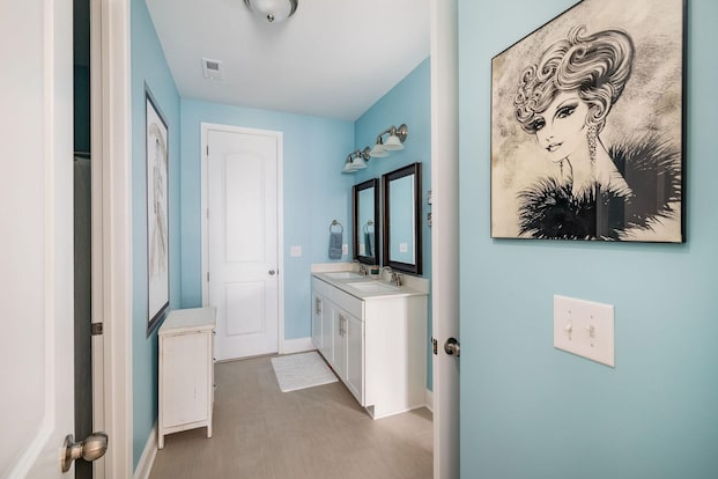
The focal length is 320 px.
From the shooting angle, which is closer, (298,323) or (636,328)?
(636,328)

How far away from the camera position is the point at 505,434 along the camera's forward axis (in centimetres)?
91

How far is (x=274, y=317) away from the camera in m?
3.46

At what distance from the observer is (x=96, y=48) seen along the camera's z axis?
50.6 inches

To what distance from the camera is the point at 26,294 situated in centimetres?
48

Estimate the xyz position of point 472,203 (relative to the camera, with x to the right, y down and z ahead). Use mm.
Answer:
(359, -115, 1006)

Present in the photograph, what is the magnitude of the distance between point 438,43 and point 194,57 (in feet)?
6.85

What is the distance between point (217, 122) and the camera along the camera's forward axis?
3228 millimetres

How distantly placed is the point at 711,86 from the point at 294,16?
2048 mm

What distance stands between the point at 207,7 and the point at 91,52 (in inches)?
33.8

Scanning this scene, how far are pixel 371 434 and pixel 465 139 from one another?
1932 millimetres

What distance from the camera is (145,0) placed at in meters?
1.80

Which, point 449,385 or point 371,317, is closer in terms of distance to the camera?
point 449,385

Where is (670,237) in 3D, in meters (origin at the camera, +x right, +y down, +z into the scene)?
(0.55, 0.00, 0.56)

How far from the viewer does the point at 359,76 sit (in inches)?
107

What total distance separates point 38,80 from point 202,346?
5.99ft

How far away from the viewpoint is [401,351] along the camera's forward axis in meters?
2.34

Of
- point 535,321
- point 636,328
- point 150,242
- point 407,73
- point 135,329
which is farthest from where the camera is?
point 407,73

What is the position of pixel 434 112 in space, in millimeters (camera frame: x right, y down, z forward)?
(264, -443, 1116)

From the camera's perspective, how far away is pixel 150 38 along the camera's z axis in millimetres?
1936

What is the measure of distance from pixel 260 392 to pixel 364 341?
110 cm

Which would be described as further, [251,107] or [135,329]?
[251,107]

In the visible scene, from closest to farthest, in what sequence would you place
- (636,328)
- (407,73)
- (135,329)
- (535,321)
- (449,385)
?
(636,328) → (535,321) → (449,385) → (135,329) → (407,73)
